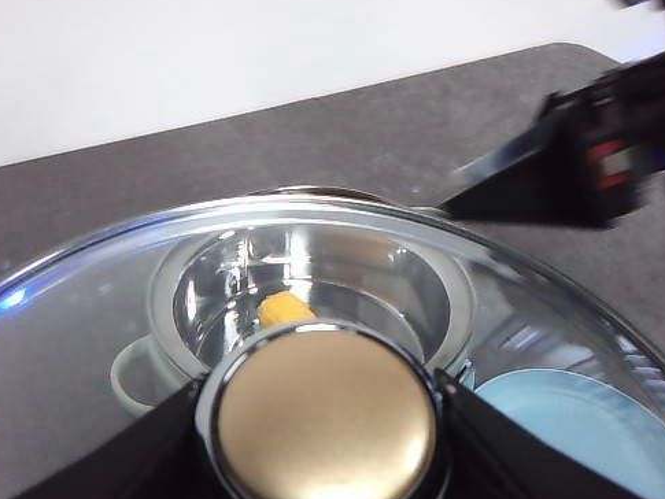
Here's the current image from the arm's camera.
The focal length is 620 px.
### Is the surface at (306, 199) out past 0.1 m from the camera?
Yes

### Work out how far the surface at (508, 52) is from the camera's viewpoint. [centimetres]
Around 112.0 cm.

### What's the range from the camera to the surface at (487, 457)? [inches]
Somewhere near 3.7 in.

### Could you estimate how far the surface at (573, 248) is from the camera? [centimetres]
It's 71.1 cm away.

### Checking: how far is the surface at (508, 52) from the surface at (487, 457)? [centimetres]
113.1 cm or so.

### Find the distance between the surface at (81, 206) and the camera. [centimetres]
Its depth is about 75.0 cm.

